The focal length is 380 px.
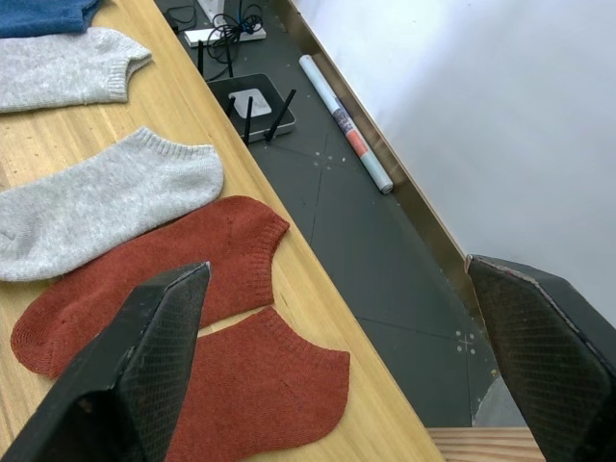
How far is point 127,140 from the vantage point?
0.336m

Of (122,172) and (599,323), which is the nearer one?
(599,323)

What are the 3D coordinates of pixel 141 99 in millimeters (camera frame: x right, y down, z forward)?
(-172, -133, 384)

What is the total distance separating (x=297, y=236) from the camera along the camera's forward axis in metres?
0.348

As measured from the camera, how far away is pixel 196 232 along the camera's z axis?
1.028 feet

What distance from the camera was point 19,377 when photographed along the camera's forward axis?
8.95 inches

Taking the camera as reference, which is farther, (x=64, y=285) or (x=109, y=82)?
(x=109, y=82)

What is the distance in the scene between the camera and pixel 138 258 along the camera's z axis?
0.283 m

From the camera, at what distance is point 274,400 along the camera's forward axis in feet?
0.861

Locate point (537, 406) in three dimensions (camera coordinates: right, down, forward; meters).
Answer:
(0.046, 0.035, 0.075)

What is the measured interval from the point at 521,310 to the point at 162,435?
0.250 feet

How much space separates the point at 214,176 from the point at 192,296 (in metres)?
0.275

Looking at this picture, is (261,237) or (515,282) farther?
(261,237)

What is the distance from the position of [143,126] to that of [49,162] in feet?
0.274

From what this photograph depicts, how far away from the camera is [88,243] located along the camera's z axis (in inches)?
10.95

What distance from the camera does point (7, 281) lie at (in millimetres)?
252

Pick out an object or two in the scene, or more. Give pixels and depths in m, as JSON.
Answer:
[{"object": "blue socks", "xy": [44, 14], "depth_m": 0.389}]
